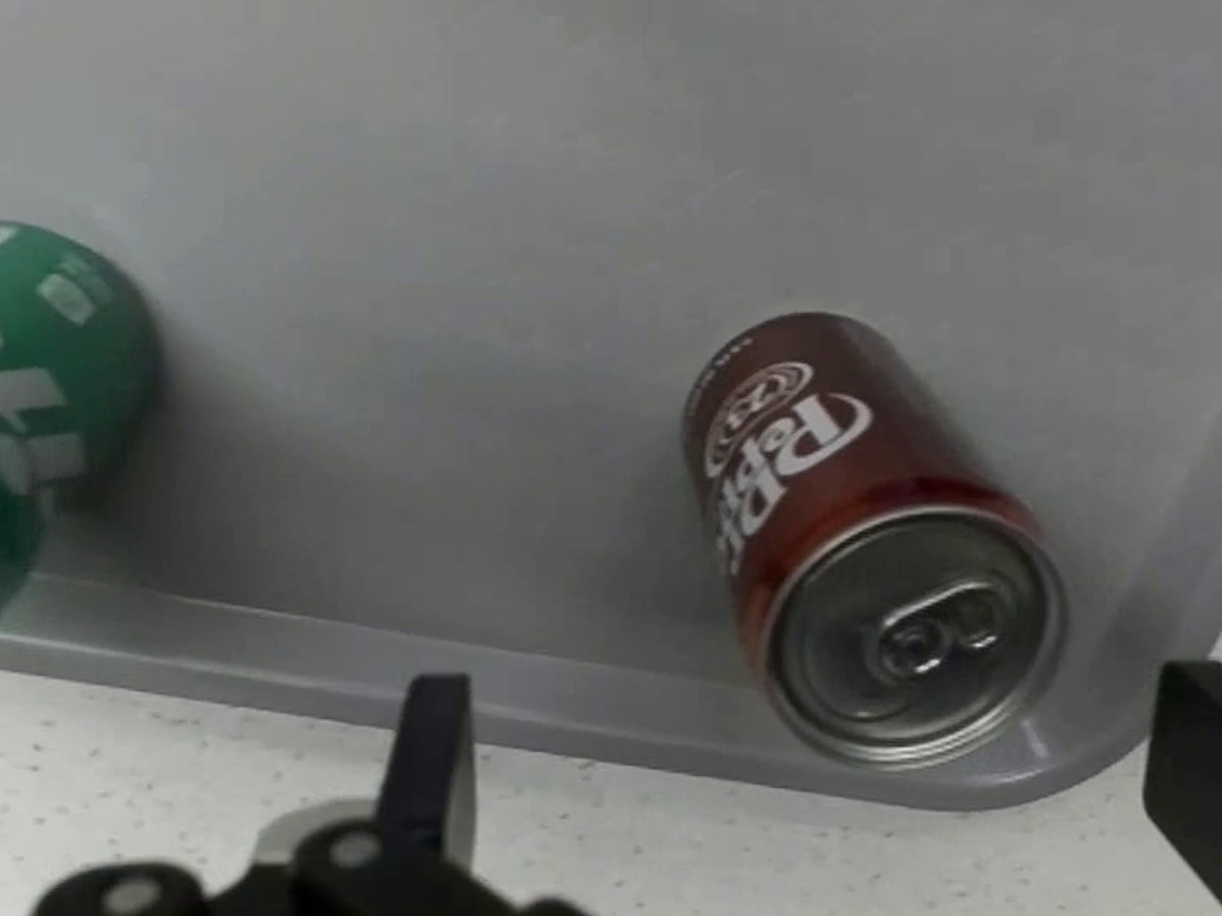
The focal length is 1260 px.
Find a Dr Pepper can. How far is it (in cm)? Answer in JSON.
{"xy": [873, 531], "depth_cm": 21.2}
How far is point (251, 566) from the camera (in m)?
0.323
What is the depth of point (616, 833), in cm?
37.5
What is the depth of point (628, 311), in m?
0.296
